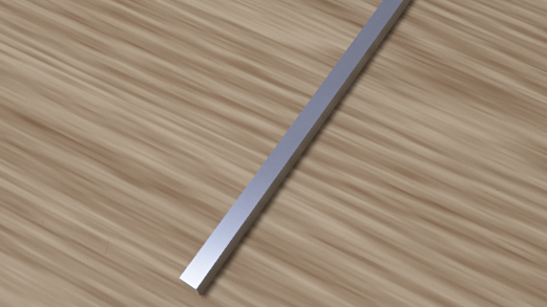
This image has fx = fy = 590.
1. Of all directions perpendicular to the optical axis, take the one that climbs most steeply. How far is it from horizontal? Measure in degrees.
25°
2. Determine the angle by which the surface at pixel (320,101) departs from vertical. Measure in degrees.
89°
